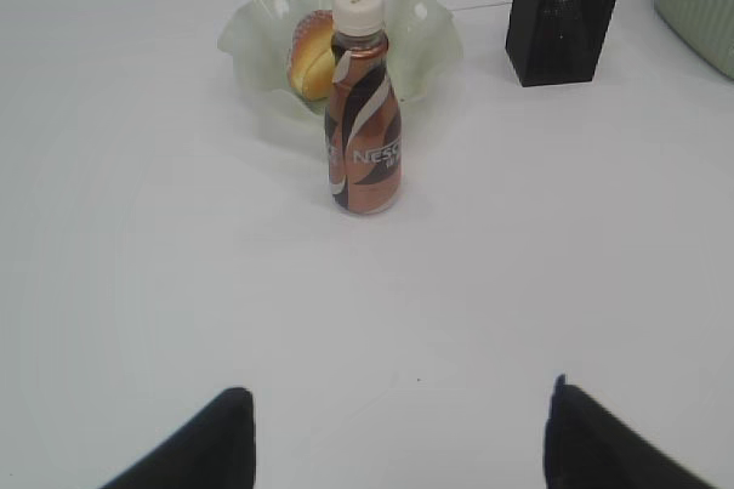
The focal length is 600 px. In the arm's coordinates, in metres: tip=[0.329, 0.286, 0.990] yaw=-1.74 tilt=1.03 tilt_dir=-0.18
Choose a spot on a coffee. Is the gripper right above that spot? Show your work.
Coffee: pixel (362, 115)
Going straight down, the gripper lands: below the picture
Error right in the picture ≈ -0.021 m
Error up in the picture ≈ 0.287 m
Picture right, in the arm's axes = (cos(yaw), sin(yaw)) = (cos(-1.74), sin(-1.74)) = (-0.168, -0.986)
Picture up, in the arm's axes = (-sin(yaw), cos(yaw)) = (0.986, -0.168)
Move = error right * picture right + error up * picture up = -0.021 * (-0.168, -0.986) + 0.287 * (0.986, -0.168) = (0.287, -0.028) m
Target = tip + move = (0.329, 0.286) + (0.287, -0.028) = (0.616, 0.258) m
Length of the move = sqrt(0.287^2 + (-0.028)^2) = 0.288 m
Lined up (within 0.02 m)? 0.288 >= 0.02, so no
